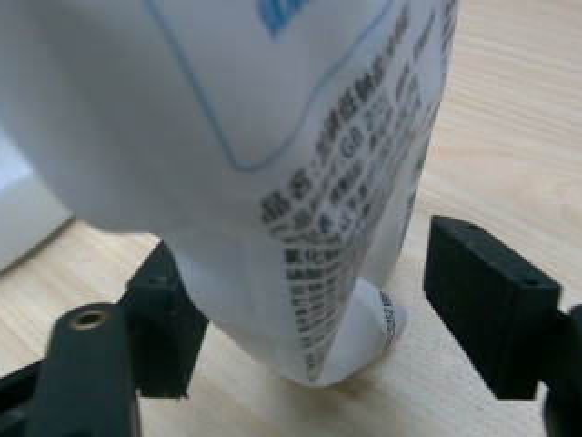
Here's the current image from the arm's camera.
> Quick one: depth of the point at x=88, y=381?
53 millimeters
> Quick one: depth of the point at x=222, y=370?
132 millimeters
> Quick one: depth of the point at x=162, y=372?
71 millimeters
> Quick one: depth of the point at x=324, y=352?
70 millimeters
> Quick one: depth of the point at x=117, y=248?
164 millimeters
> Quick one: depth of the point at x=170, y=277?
72 millimeters
